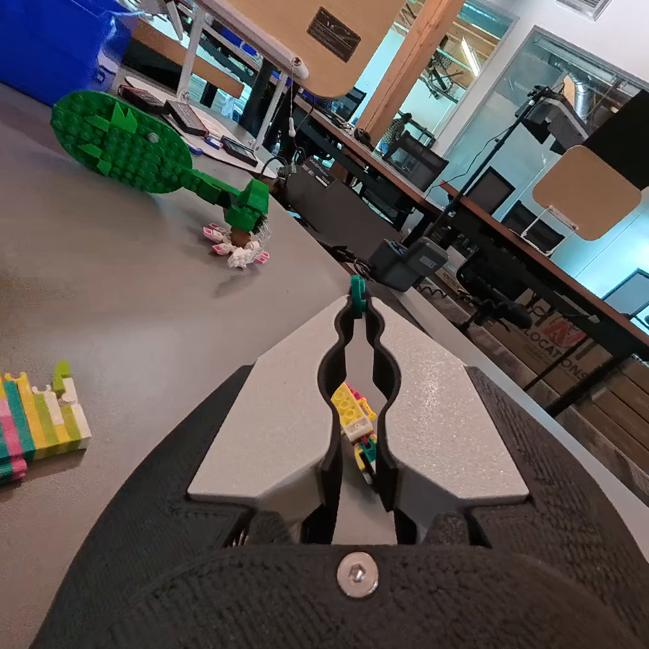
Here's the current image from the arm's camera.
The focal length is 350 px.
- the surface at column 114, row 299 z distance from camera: 8.7 in.
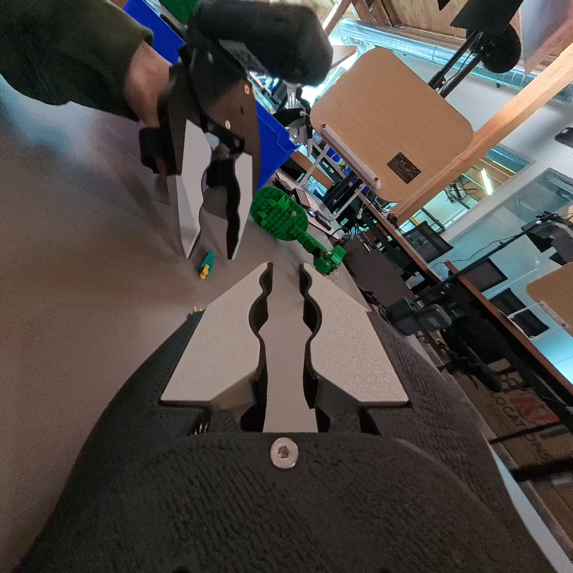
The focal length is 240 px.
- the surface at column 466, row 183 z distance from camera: 150.0 in.
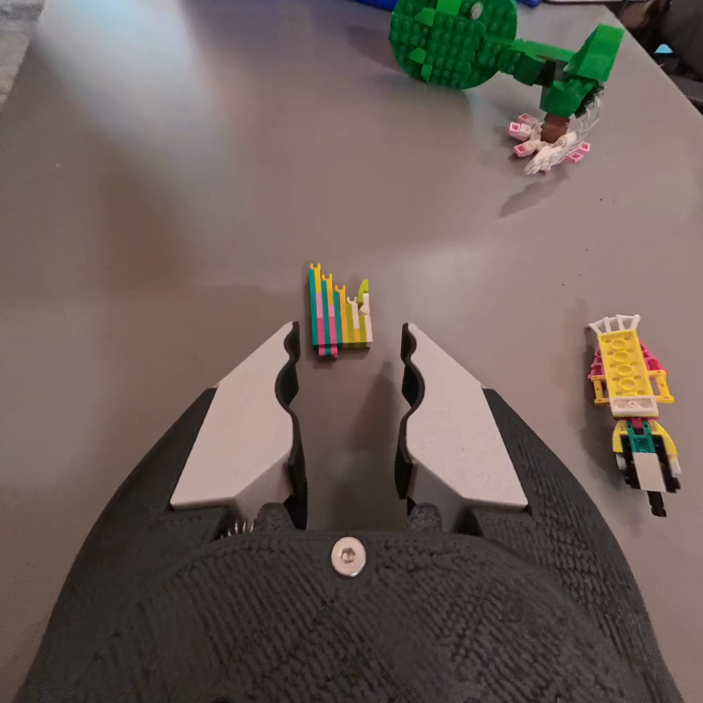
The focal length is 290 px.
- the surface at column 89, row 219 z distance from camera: 7.3 in.
